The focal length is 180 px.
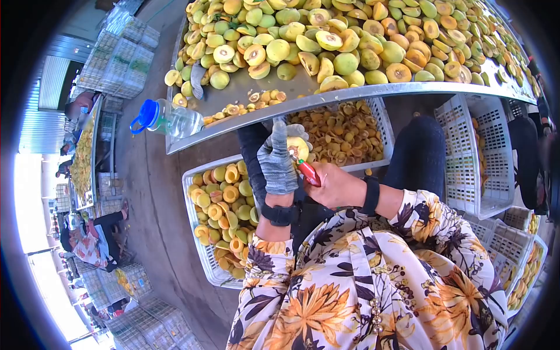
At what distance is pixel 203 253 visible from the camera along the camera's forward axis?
0.68 metres

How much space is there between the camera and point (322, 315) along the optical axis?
16.2cm

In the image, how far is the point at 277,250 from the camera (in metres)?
0.31

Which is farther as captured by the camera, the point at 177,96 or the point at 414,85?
the point at 177,96

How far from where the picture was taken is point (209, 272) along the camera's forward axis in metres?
0.68

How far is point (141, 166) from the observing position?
1124 mm

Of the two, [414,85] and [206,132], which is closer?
[414,85]

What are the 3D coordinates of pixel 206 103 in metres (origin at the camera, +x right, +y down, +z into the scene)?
(-0.269, -0.253, 0.508)

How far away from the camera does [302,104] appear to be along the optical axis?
0.37 m

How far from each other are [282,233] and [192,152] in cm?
93.7

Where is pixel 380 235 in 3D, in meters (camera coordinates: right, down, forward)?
(0.147, 0.088, 0.250)

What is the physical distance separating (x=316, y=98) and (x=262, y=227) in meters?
0.29

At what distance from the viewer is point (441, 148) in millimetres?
298

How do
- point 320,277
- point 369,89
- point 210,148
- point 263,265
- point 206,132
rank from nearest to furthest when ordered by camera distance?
point 320,277
point 263,265
point 369,89
point 206,132
point 210,148

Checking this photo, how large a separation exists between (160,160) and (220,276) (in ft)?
3.03

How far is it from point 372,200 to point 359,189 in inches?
1.09

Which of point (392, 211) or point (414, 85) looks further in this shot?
point (414, 85)

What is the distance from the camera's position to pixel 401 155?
379 mm

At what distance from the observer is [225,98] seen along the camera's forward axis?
1.667ft

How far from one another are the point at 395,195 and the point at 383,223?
103 mm

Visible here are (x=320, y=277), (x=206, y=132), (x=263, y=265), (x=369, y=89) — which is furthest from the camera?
(x=206, y=132)

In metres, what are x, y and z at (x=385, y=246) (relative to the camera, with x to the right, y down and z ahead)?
(0.146, 0.099, 0.227)

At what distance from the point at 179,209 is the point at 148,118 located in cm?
90.0
